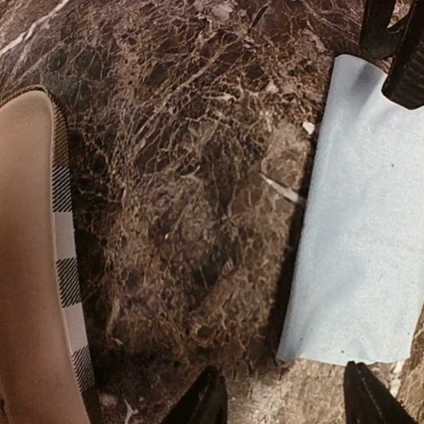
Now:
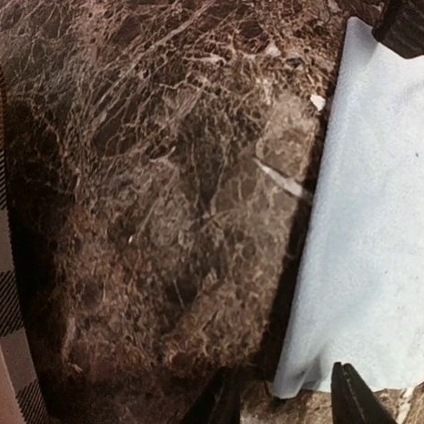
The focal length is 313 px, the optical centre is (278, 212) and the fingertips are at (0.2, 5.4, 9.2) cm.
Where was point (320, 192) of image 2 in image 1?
[311, 197]
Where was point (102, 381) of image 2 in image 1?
[139, 352]
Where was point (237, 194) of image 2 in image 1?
[248, 200]
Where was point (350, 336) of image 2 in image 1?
[341, 313]
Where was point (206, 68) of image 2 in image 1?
[220, 105]
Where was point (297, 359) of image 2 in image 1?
[297, 330]
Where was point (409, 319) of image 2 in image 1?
[393, 302]
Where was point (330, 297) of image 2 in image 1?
[321, 278]
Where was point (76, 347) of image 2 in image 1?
[119, 323]
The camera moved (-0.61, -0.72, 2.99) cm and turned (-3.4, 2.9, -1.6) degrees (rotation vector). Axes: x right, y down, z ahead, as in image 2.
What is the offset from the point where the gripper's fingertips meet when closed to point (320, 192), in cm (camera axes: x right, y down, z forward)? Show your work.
Match in image 1: (311, 197)
Lens distortion: small
With the camera's turn undone = (311, 197) rotated by (3.4, -2.9, 1.6) degrees = (296, 179)
Parallax in x = 296 − 320 = -24 px
Pixels from centre = 296 − 278 = 18 px
Depth = (focal length × move right − pixels from centre × move ahead) ÷ parallax = (313 × (-0.61) − 18 × 2.99) ÷ (-24) = (-190.93 − 53.82) ÷ (-24) = -244.75 ÷ (-24) = 10.2 cm
Right of the camera = (x − centre x) × depth ÷ focal length = (320 − 278) × 10.2 ÷ 313 = 1.4 cm
Down from the camera = (y − centre y) × depth ÷ focal length = (192 − 212) × 10.2 ÷ 313 = -0.7 cm
Offset = (right, down, depth) − fingertips = (1.4, -0.7, 10.2) − (0.2, 5.4, 9.2) = (1.2, -6.1, 1.0) cm
Would the fingertips close on that exact spot? no
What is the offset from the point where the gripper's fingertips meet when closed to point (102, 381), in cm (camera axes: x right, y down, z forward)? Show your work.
Match in image 1: (139, 352)
Lens distortion: too large to triangulate
Depth ≈ 8.4 cm
Right of the camera ≈ -6.1 cm
Down from the camera ≈ 5.8 cm
Offset = (right, down, depth) − fingertips = (-6.1, 5.8, 8.4) − (0.2, 5.4, 9.2) = (-6.3, 0.4, -0.8) cm
Would the fingertips close on that exact spot? no
